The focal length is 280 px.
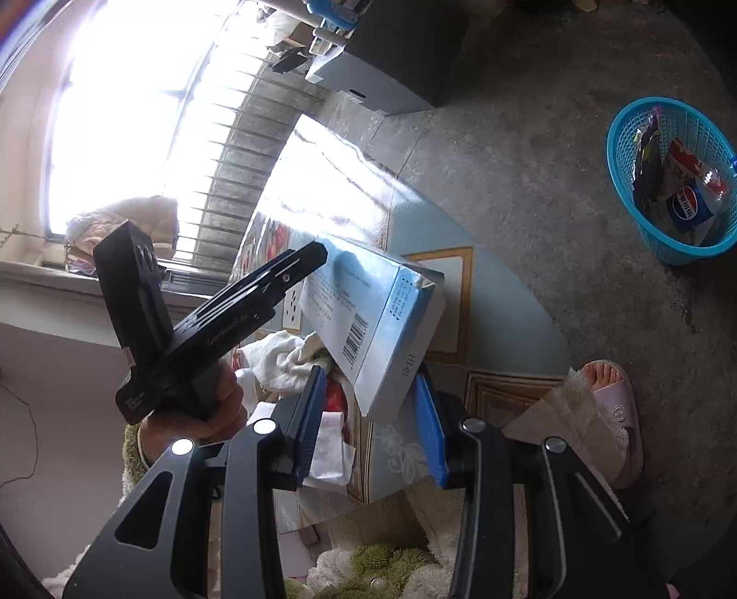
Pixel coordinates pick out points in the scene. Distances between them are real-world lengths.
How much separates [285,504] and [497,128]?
96.3 centimetres

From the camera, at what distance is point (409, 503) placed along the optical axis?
0.188 m

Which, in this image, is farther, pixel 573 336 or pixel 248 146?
pixel 248 146

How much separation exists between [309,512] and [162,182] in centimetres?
248.6

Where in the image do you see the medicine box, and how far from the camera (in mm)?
[387,318], 124 mm

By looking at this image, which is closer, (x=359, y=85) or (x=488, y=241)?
(x=488, y=241)

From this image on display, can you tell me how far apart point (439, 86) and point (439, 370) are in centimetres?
105.6

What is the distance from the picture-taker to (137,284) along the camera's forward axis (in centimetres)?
11.5

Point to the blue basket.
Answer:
(668,249)

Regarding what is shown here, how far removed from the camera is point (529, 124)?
21.21 inches

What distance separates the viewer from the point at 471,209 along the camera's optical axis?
2.278 ft

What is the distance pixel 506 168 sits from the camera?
0.605 meters

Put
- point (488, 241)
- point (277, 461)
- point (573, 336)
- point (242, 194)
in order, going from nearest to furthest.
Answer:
point (277, 461) < point (573, 336) < point (488, 241) < point (242, 194)

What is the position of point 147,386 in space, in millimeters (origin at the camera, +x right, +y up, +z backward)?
(-116, -43, -114)

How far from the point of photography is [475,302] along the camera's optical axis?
145 millimetres

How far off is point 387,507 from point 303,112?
95.37 inches

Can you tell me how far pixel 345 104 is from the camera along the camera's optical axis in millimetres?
1445

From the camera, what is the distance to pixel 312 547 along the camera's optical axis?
1.167m

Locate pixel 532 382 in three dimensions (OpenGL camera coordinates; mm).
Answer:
(78, -36, -113)
